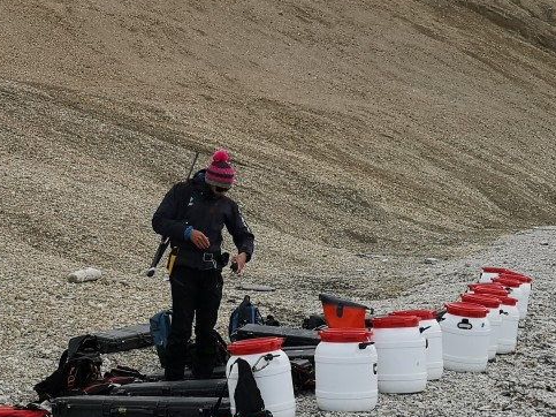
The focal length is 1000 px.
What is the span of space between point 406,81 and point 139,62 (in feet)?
31.5

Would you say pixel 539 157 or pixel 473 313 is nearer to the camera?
pixel 473 313

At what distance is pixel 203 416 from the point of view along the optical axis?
22.3 ft

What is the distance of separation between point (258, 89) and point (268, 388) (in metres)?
21.2

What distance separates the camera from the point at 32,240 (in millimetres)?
13544

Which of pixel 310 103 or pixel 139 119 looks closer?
pixel 139 119

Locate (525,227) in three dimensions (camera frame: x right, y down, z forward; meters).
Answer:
(5.81, 0.45, 23.79)

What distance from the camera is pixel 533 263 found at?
14951 mm

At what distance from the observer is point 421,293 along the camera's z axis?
12614 mm

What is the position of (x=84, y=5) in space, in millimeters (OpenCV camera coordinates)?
(-5652, -5937, 29068)

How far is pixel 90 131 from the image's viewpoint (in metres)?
20.1

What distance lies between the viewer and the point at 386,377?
768 cm

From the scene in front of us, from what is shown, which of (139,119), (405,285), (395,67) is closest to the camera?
(405,285)

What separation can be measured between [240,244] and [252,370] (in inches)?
59.0

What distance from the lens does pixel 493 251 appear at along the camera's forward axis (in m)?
17.0

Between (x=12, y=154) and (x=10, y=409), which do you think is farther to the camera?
(x=12, y=154)

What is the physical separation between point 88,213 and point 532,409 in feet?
30.4

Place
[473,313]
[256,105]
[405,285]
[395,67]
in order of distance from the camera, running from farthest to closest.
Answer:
[395,67], [256,105], [405,285], [473,313]

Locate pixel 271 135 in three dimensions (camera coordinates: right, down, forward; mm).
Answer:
(-172, -1770, 24261)

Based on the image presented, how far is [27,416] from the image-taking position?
23.1 feet

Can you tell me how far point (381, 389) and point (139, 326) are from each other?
2784 mm

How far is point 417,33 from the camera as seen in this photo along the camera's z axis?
3663 centimetres

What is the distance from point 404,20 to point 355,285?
994 inches
